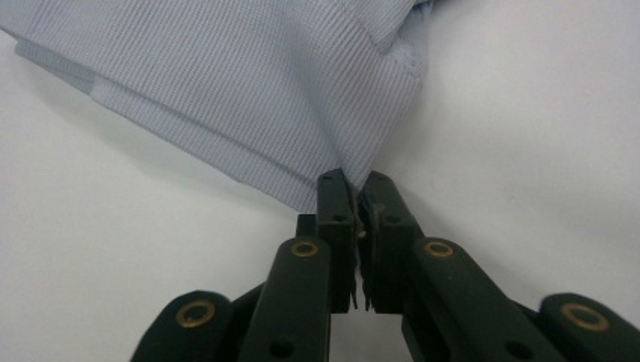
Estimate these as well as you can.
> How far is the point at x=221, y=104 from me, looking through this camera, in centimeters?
roughly 10.6 cm
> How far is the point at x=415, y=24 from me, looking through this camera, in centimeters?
roughly 12.6 cm
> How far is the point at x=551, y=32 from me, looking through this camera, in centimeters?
roughly 13.2 cm
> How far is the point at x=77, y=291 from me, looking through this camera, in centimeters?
roughly 11.2 cm
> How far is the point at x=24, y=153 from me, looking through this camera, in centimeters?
roughly 13.2 cm
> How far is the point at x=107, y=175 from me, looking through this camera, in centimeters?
roughly 12.6 cm
